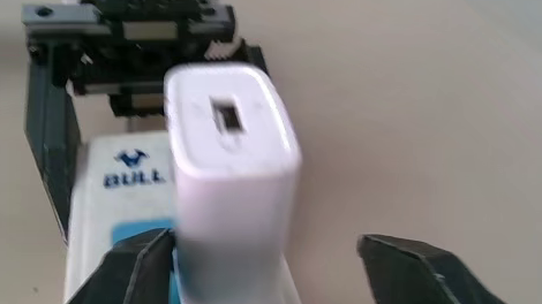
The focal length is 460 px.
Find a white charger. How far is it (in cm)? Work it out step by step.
Position in the image: (235, 151)
Endpoints: (176, 195), (296, 186)
Span in the image = √((296 - 176)² + (195 - 186)²) = 120 px
Real span ≈ 2.4 cm
Depth = focal length × real span / span in the image = 460 × 2.4 / 120 = 9.2 cm
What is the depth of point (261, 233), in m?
0.096
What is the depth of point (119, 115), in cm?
20.8
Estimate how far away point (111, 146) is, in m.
0.160
